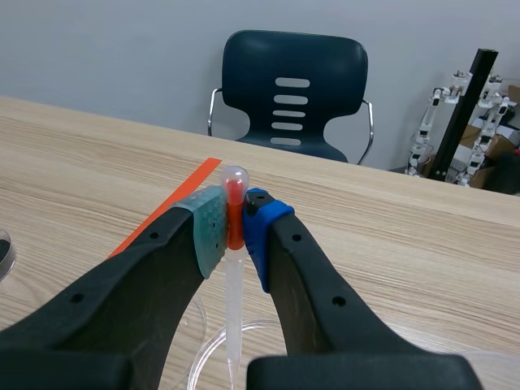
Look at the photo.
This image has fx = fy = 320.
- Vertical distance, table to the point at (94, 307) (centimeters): 16.3
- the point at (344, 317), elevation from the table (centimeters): 16.5
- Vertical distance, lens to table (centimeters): 21.7
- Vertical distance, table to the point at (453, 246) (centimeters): 0.0
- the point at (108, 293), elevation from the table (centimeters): 16.2
